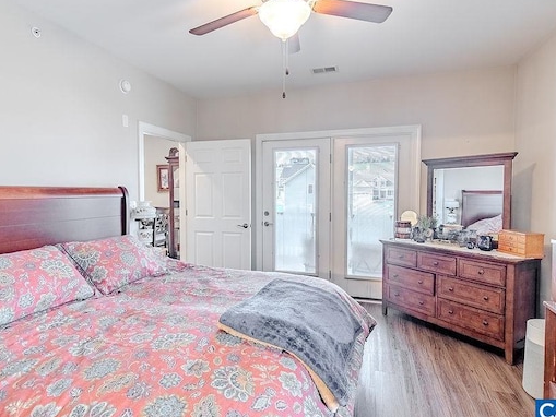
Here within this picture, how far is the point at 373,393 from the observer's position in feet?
7.33

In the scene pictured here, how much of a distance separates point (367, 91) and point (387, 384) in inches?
119

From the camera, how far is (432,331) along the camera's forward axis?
3.19m

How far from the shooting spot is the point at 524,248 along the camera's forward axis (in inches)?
104

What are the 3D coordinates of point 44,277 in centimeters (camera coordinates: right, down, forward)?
(-127, 38, 173)

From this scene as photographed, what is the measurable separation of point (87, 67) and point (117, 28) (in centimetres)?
45

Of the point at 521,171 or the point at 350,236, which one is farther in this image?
the point at 350,236

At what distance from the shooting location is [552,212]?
2722 mm

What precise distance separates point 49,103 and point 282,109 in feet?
8.39

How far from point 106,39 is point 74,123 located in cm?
76

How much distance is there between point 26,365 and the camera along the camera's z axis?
3.77 ft

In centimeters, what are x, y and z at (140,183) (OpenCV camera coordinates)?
(-144, -26, 337)

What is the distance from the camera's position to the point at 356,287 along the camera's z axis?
4043 mm

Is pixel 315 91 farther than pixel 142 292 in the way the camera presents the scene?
Yes

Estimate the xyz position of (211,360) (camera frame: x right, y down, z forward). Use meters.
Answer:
(-0.24, 0.53, 1.16)

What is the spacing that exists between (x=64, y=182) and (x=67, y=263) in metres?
0.89

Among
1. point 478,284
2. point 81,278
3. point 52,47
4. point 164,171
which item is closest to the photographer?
point 81,278

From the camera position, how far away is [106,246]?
229cm

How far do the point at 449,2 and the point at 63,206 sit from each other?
9.99 feet

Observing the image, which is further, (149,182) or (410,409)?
(149,182)

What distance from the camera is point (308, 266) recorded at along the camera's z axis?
420 centimetres

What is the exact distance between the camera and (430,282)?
313 cm

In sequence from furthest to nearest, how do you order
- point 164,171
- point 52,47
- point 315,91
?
1. point 164,171
2. point 315,91
3. point 52,47
